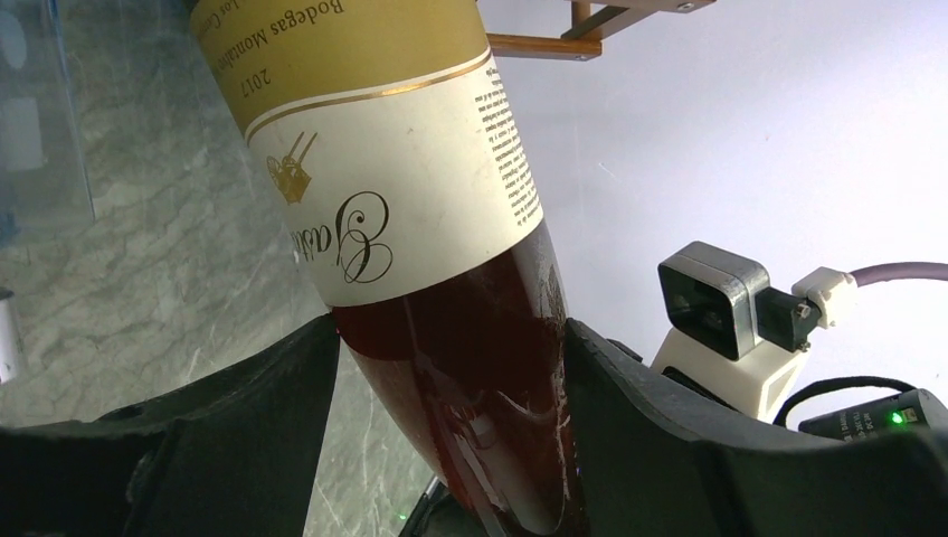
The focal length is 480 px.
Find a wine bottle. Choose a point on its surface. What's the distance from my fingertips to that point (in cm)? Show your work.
Where the fingertips would meet: pixel (453, 328), depth ≈ 14.9 cm
Wine bottle: pixel (360, 83), depth ≈ 10.3 cm
Ahead = object depth - fingertip depth = 10.3 - 14.9 = -4.6 cm
Right of the fingertips ≈ -1.8 cm
Down from the fingertips ≈ -5.8 cm
Distance = √(ahead² + right² + down²) = √((-4.6)² + (-1.8)² + (-5.8)²) = 7.6 cm
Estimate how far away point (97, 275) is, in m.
0.208
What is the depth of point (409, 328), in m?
0.122
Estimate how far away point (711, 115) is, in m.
0.455
